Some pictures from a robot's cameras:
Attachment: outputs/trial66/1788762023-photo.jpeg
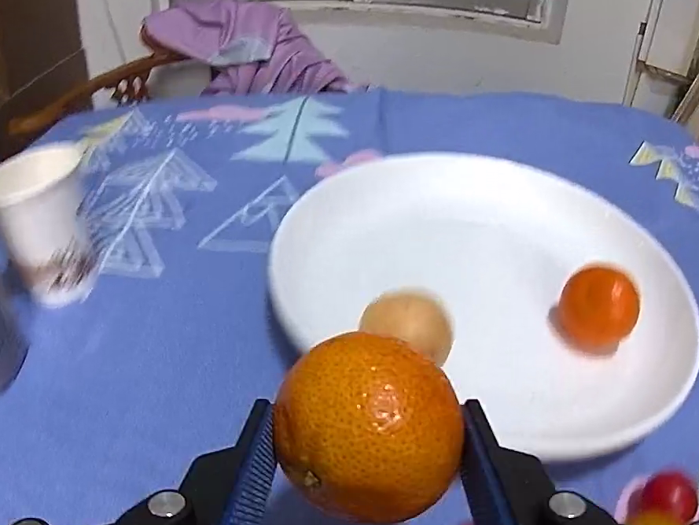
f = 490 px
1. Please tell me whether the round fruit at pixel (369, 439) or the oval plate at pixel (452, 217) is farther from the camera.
The oval plate.
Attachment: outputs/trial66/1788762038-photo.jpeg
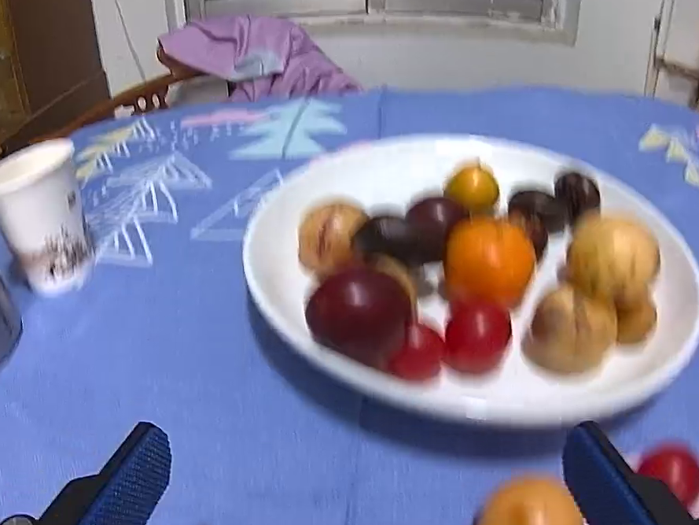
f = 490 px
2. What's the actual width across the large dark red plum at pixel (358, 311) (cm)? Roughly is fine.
Around 4 cm.
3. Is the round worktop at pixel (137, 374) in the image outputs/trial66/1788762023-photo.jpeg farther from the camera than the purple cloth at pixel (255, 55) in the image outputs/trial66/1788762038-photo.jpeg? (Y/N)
N.
